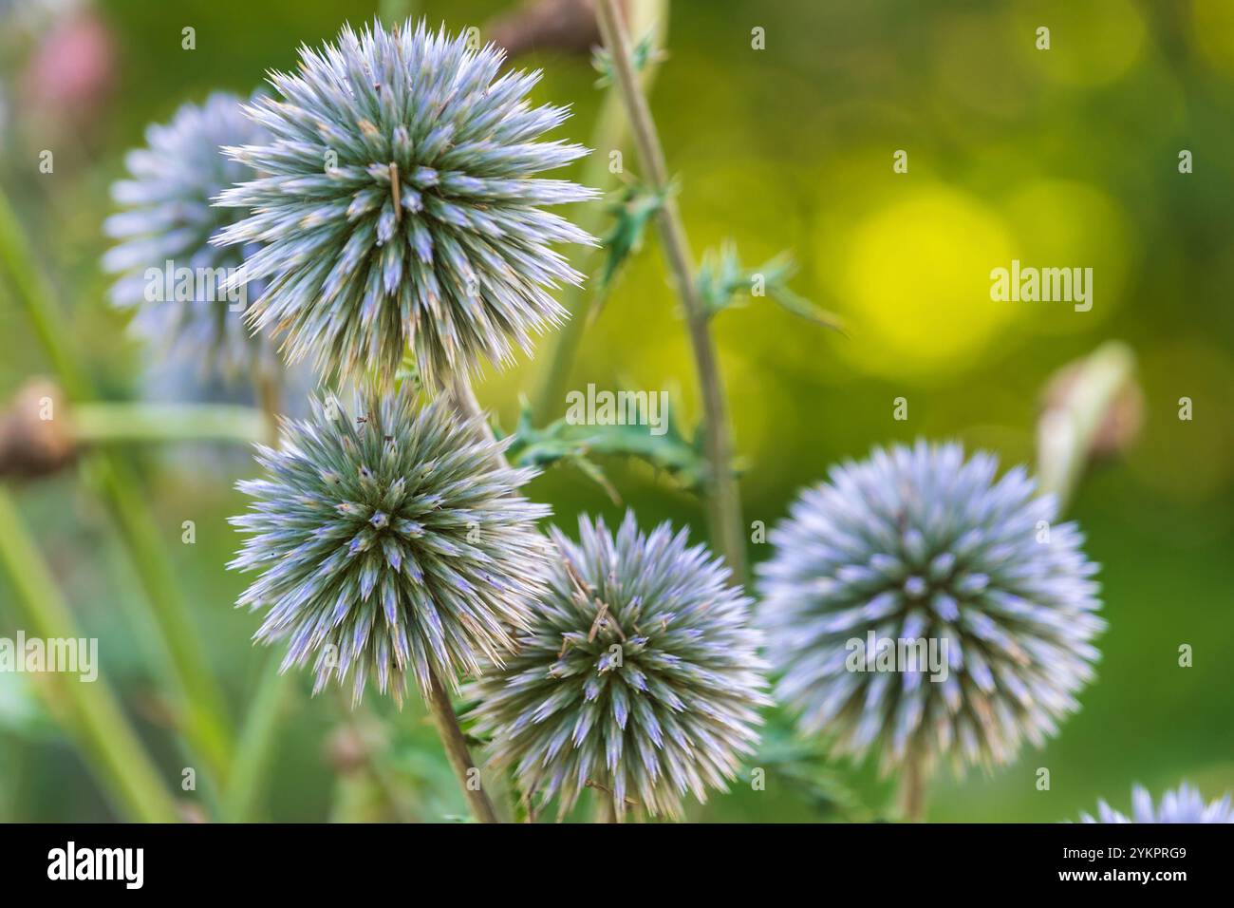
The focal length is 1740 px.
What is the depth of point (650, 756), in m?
0.182
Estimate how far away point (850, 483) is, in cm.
22.4
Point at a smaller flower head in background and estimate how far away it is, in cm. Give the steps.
Pixel: (929, 593)
Endpoints: (772, 556), (1093, 662)
Size in pixels = √((1093 − 772)² + (662 − 556)²) = 338 px
Actual size ≈ 4.2 cm
Distance from the camera = focal length × actual size ÷ size in pixels = 1740 × 4.2 ÷ 338 = 21.6 cm
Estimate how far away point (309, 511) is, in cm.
17.9
